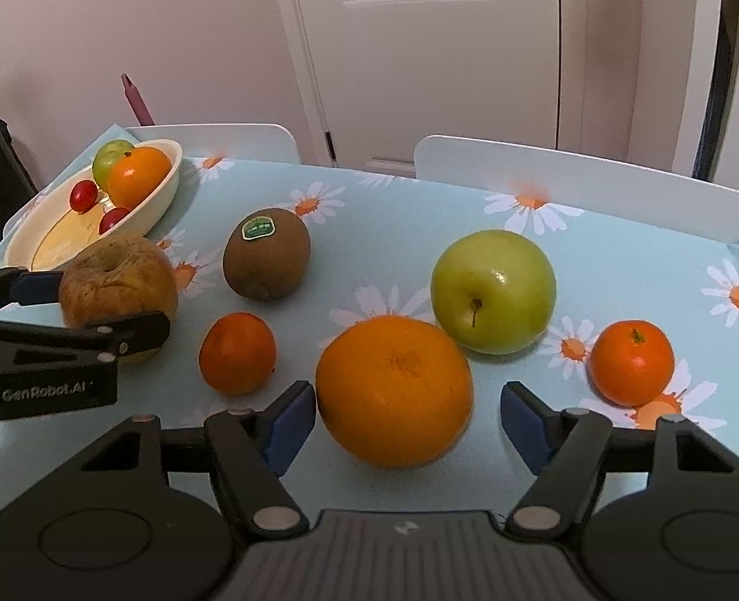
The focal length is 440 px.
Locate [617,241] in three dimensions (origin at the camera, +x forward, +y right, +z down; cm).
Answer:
(22.9, 14.5, -3.4)

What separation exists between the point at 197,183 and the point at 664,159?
0.42 meters

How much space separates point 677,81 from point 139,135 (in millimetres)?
541

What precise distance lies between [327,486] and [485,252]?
11.5 cm

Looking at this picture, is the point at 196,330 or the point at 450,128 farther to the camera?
the point at 450,128

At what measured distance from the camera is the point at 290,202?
1.046ft

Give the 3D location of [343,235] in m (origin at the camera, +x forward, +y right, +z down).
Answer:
(0.278, -0.017, -0.041)

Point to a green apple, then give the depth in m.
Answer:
(492, 291), 0.169 m

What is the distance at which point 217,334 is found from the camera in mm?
195

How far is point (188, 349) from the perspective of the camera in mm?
235

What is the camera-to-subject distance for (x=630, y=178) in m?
0.22

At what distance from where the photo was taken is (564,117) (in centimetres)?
101.1

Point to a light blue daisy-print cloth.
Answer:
(696, 252)

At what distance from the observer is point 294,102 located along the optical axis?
4.446ft

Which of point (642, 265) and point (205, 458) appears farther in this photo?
point (642, 265)

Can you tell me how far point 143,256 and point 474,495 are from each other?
19.3 cm

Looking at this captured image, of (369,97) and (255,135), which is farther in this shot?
(369,97)

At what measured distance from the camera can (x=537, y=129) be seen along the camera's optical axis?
3.553 ft

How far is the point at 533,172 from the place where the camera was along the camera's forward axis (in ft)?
0.84
